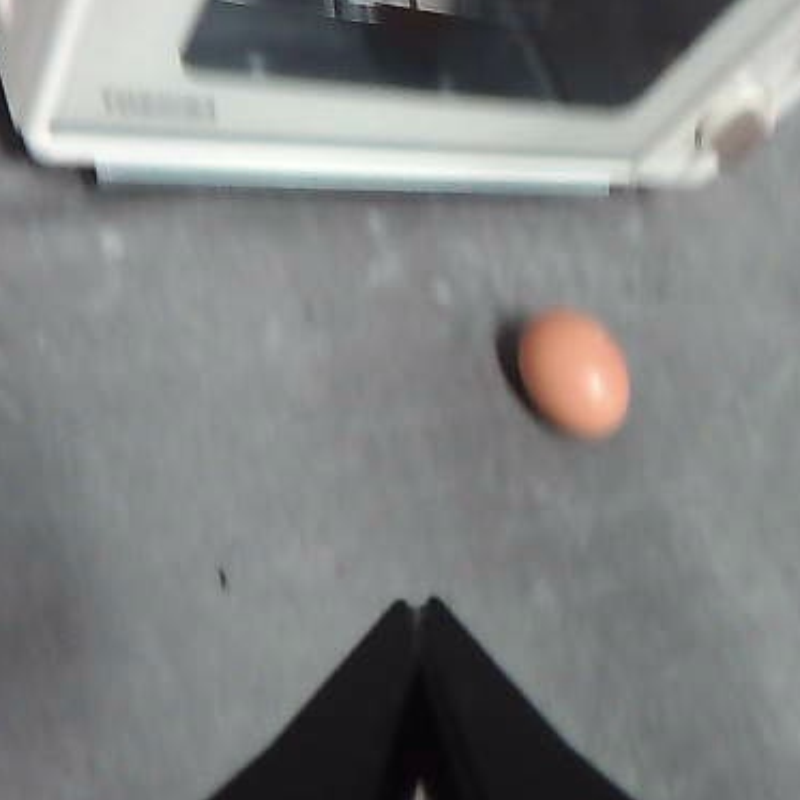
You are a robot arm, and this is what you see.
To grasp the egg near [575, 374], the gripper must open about 5.0 centimetres.
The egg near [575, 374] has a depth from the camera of 42.3 centimetres.
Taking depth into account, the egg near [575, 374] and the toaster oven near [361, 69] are 15.6 centimetres apart.
